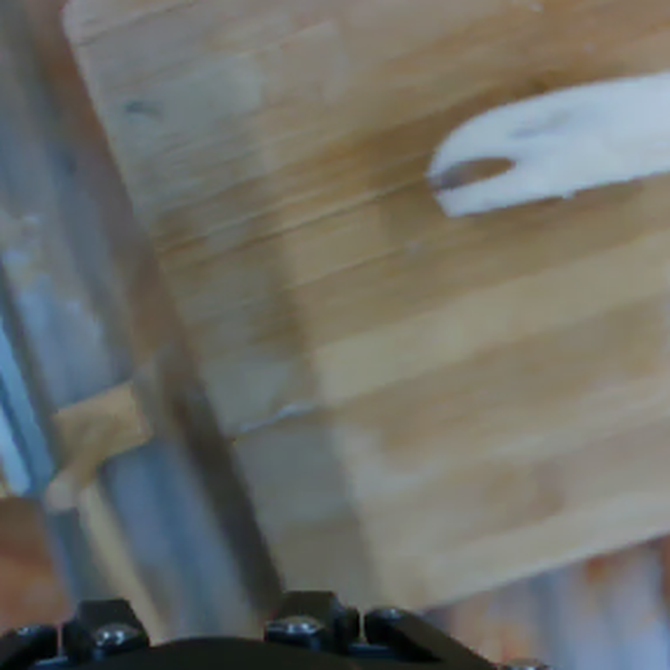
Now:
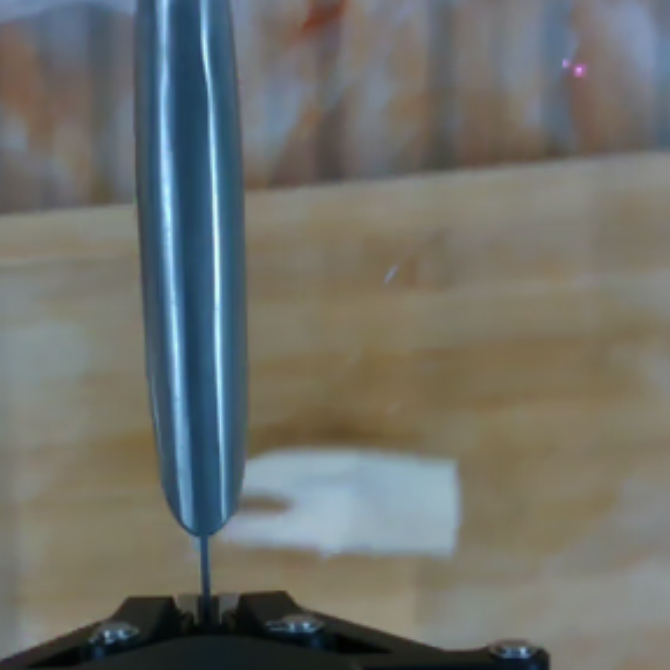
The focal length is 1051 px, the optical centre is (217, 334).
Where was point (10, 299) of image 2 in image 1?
[167, 44]
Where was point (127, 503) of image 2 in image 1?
[336, 219]
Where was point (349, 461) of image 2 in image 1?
[561, 99]
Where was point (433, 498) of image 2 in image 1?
[662, 114]
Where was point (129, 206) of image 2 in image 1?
out of view
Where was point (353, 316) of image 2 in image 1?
out of view
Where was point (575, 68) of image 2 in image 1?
out of view
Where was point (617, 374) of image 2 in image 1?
out of view
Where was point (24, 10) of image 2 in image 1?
out of view
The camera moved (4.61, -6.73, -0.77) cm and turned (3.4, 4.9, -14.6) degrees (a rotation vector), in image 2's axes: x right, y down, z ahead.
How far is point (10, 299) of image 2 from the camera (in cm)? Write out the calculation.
Match in image 1: (167, 44)
Lens distortion: small
Without the rotation = (167, 44) rotated by (-3.4, -4.9, 14.6) degrees = (145, 94)
Shift in y = 94 - 299 = -205 px
Pixels from centre = 94 - 334 = -240 px
Depth = (focal length × move down - pixels from centre × move ahead) / shift = (1051 × (-6.73) - (-240) × (-0.77)) / (-205) = (-7073.23 - 184.8) / (-205) = -7258.03 / (-205) = 35.4 cm
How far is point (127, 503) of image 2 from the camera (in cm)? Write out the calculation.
Match in image 1: (336, 219)
Lens distortion: small
Without the rotation = (336, 219) rotated by (-3.4, -4.9, 14.6) degrees = (263, 304)
Shift in y = 304 - 503 = -199 px
Pixels from centre = 304 - 334 = -30 px
Depth = (focal length × move down - pixels from centre × move ahead) / shift = (1051 × (-6.73) - (-30) × (-0.77)) / (-199) = (-7073.23 - 23.1) / (-199) = -7096.33 / (-199) = 35.7 cm
